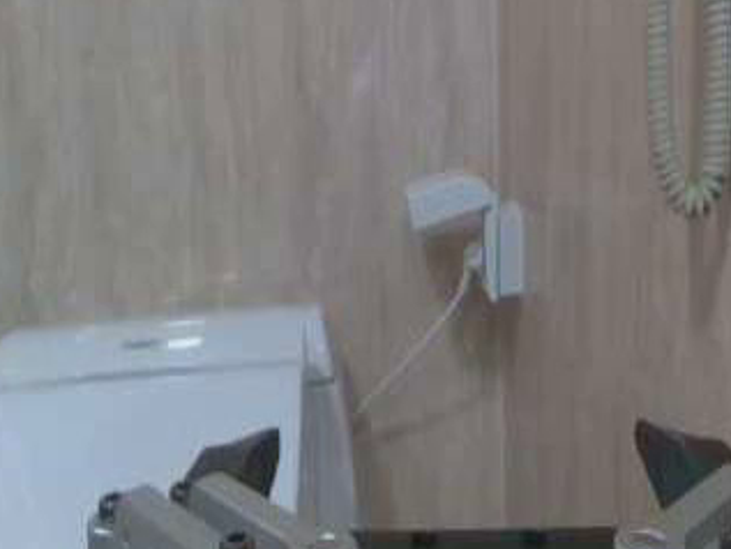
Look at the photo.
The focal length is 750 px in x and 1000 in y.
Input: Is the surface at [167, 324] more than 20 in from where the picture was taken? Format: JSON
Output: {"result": true}
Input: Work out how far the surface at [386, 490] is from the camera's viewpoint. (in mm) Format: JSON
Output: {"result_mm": 1068}
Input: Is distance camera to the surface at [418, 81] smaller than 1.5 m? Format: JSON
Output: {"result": true}
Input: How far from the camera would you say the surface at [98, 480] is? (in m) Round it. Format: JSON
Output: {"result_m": 0.65}
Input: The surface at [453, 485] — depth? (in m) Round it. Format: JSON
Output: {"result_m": 1.07}
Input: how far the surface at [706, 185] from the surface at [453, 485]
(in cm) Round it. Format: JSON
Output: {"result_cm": 63}
